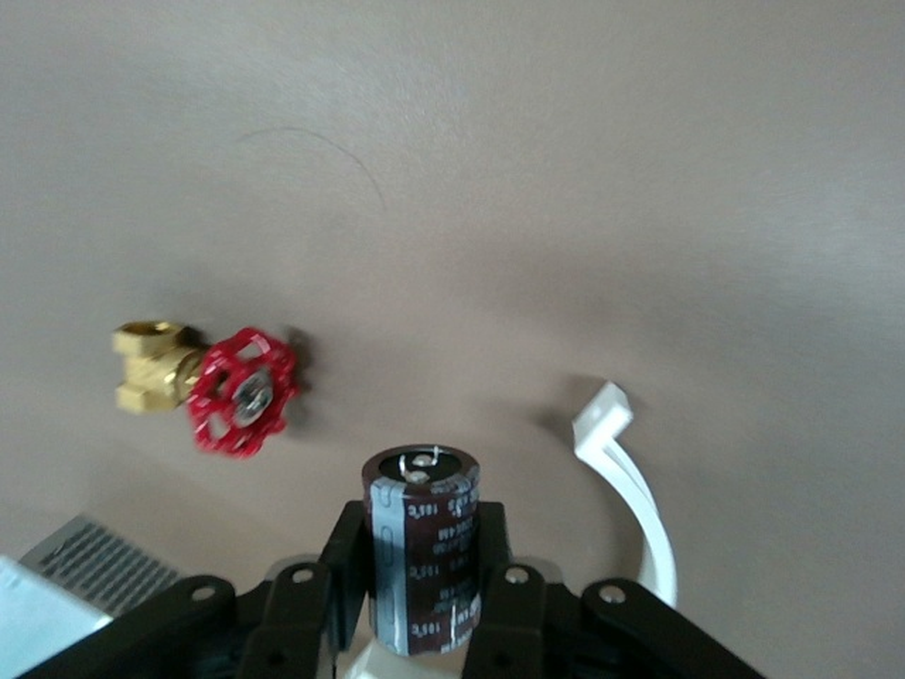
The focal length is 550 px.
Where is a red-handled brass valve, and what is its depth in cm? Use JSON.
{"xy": [242, 392], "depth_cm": 20.3}
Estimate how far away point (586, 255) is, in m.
0.210
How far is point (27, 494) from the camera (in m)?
0.275
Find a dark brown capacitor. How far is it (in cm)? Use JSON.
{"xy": [422, 545], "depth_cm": 12.8}
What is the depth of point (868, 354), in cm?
20.7
